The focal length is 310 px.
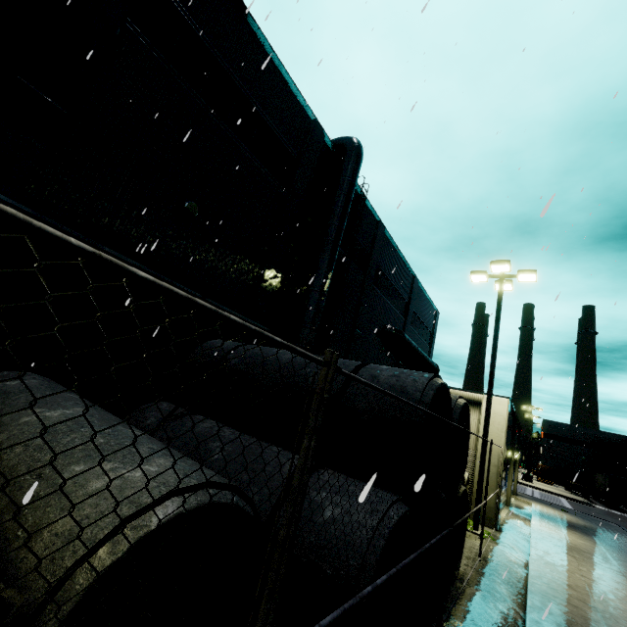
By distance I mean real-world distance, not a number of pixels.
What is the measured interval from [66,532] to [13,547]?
0.41m

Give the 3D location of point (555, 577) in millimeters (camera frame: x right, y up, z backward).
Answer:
(6333, -6895, -8188)

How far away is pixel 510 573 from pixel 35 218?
1454 centimetres

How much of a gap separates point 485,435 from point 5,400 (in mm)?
13357

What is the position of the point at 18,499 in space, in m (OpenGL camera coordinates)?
(-2.28, -1.43, -2.42)

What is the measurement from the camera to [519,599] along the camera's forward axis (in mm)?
7090

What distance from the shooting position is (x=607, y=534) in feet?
56.6

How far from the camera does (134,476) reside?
248cm

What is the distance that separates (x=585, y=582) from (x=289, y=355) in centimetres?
1030

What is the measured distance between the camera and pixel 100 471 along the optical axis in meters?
2.55

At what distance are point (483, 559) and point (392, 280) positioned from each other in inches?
688

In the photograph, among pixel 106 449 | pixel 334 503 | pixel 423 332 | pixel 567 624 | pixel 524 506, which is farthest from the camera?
pixel 423 332

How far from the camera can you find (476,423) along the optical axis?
45.1ft

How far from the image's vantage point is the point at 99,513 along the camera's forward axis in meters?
2.12

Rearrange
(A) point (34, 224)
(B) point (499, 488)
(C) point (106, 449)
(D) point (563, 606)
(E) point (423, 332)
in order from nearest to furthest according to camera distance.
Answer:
(A) point (34, 224) < (C) point (106, 449) < (D) point (563, 606) < (B) point (499, 488) < (E) point (423, 332)

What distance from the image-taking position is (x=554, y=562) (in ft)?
30.9

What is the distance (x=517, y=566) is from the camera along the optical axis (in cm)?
904

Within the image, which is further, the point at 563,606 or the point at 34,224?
the point at 563,606

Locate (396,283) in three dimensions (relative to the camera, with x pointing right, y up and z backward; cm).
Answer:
(633, 228, -2397)

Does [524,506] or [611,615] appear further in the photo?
[524,506]

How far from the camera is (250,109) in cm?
1185

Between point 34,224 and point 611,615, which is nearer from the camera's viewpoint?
point 34,224

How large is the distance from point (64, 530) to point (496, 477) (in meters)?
14.7
